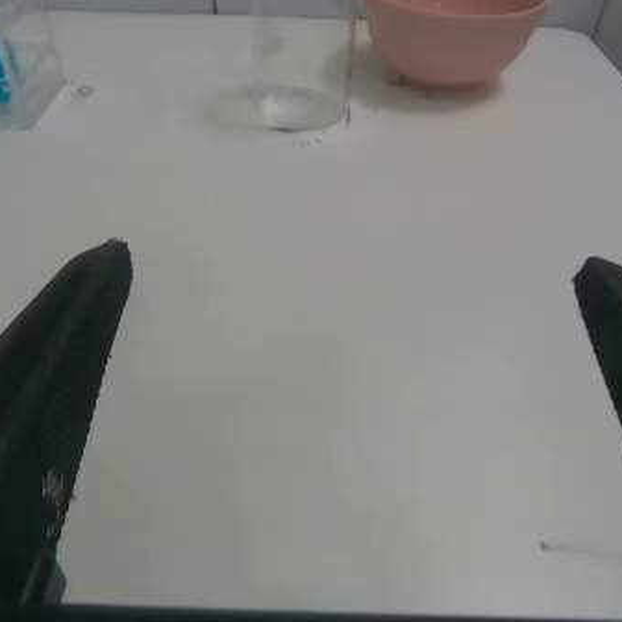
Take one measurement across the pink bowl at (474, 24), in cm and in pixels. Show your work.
Real span ≈ 12.6 cm
Opposite edges: (369, 24), (537, 24)
Apparent span = 537 - 369 = 168 px
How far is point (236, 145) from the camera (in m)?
0.429
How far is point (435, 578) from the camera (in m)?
0.209
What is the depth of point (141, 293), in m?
0.314
